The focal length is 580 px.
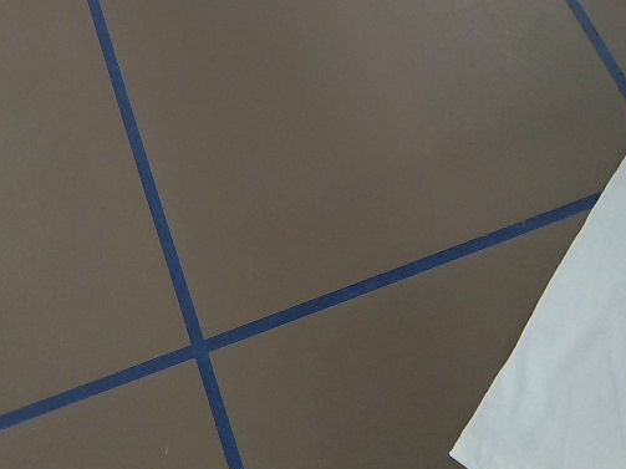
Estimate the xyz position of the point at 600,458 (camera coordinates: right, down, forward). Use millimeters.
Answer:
(199, 155, 410)

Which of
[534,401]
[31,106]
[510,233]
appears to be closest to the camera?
[534,401]

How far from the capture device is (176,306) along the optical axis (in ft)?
1.449

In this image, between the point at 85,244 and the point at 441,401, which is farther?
the point at 85,244

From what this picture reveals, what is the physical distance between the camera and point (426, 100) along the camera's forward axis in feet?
1.593

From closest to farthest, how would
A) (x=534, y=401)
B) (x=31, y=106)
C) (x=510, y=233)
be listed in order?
(x=534, y=401)
(x=510, y=233)
(x=31, y=106)

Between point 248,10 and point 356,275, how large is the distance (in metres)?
0.258

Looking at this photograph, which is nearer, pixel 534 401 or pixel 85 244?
pixel 534 401

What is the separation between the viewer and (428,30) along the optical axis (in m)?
0.503

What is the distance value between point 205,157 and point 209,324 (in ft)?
0.448

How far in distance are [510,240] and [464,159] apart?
0.074 meters

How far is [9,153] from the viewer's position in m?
0.476

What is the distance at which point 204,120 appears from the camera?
48.2cm

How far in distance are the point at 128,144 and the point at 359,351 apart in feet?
0.825

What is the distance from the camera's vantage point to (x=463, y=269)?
0.447m

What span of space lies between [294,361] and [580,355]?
20.8cm

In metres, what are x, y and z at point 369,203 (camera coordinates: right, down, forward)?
(0.045, -0.025, 0.462)

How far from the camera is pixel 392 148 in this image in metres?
0.474

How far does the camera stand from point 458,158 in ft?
1.546

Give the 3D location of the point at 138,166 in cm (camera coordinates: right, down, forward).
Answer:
(-14.4, -5.6, 47.2)

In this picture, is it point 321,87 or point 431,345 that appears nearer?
point 431,345

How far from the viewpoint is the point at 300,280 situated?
446 mm

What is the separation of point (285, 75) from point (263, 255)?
0.525 ft
